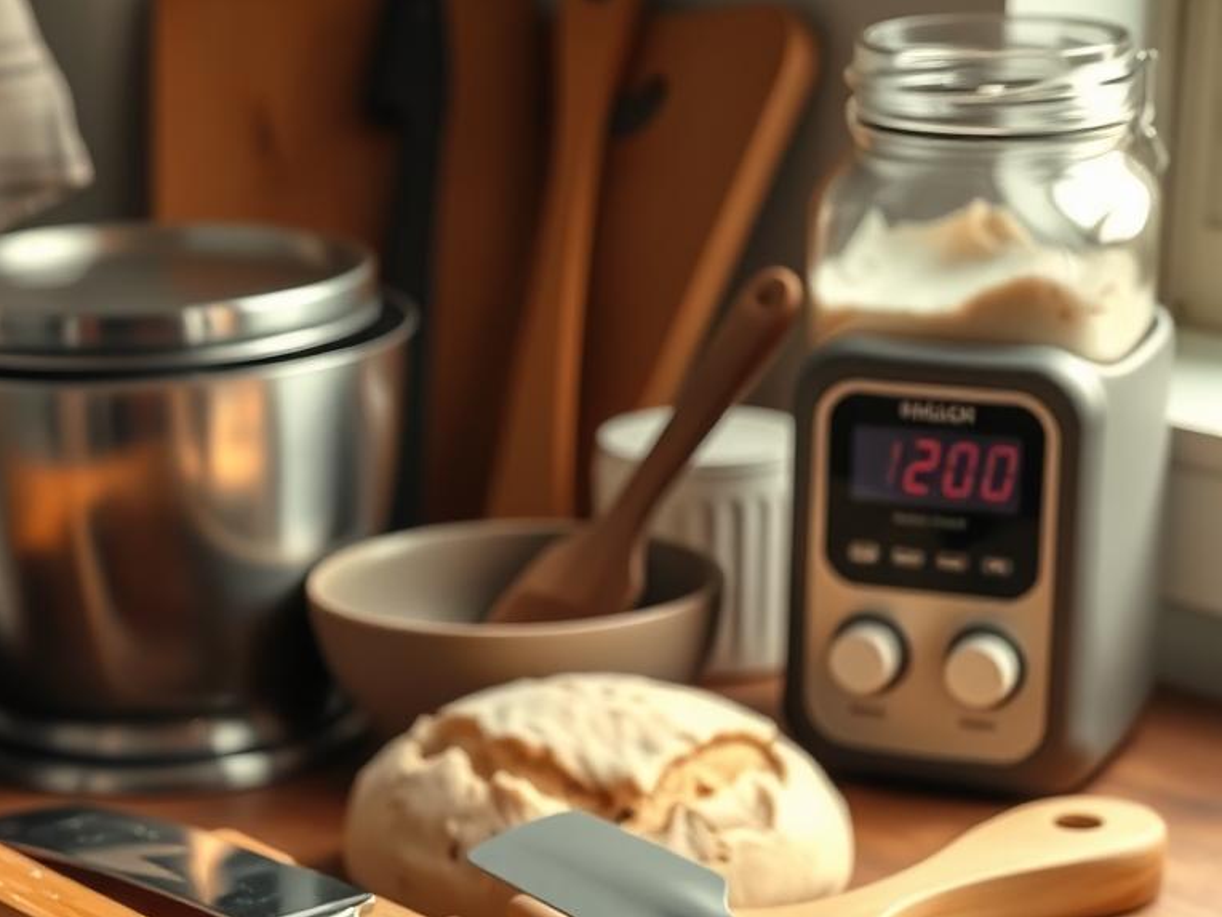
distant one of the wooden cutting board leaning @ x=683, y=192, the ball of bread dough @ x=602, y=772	wooden cutting board leaning
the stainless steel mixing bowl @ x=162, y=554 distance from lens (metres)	1.50
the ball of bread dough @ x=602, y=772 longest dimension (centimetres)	18
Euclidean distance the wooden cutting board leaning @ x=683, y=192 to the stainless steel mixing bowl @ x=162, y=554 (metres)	0.33
